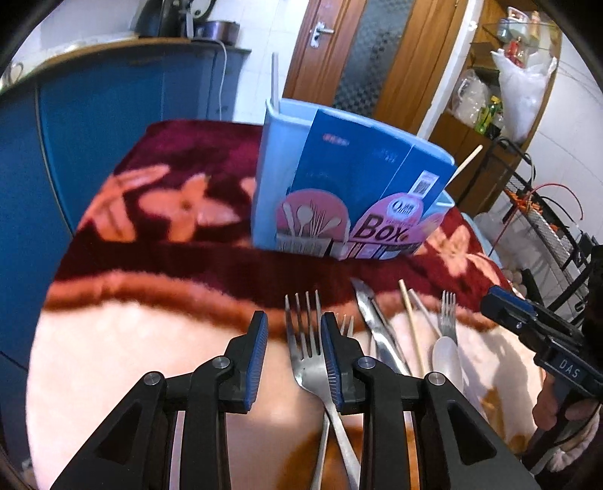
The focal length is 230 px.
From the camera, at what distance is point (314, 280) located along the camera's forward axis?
0.582 ft

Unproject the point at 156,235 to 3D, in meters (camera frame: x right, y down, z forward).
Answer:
(-0.131, -0.021, 0.189)

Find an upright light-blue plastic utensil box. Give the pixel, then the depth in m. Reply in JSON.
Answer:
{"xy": [351, 189], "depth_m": 0.145}

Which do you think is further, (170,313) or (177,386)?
(170,313)

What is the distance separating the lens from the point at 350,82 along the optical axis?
3.408 feet

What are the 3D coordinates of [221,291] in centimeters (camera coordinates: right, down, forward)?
(-5.1, 2.3, 15.2)

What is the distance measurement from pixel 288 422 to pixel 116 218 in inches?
9.16

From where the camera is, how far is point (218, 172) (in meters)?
0.250

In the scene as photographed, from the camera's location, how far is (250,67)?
1.031 m

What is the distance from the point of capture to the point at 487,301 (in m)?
0.132

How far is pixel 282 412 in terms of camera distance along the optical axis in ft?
0.364

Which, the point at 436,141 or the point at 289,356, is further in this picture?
the point at 436,141

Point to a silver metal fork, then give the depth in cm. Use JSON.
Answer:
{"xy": [307, 347], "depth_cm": 14.1}

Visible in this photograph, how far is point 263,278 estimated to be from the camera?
0.167 metres

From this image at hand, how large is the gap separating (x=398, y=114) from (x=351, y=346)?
1505mm

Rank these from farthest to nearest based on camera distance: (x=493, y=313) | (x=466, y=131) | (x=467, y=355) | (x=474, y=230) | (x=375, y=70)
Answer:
(x=375, y=70)
(x=466, y=131)
(x=474, y=230)
(x=467, y=355)
(x=493, y=313)

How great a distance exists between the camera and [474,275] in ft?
0.800

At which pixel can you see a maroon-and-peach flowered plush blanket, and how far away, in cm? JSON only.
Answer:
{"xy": [158, 234], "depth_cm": 19.0}

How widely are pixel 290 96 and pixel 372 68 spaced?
523 millimetres

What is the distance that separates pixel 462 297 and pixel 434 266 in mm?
51
